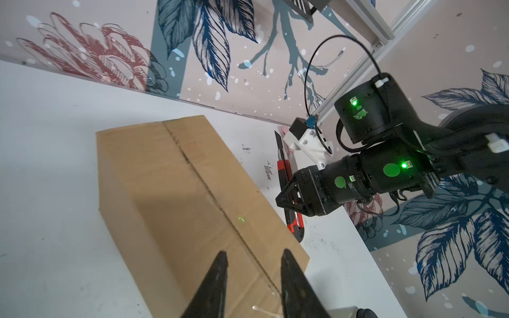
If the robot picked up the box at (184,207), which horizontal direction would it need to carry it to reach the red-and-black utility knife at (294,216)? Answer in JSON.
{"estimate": "right"}
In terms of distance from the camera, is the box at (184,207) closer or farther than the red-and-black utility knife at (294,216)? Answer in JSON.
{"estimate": "closer"}
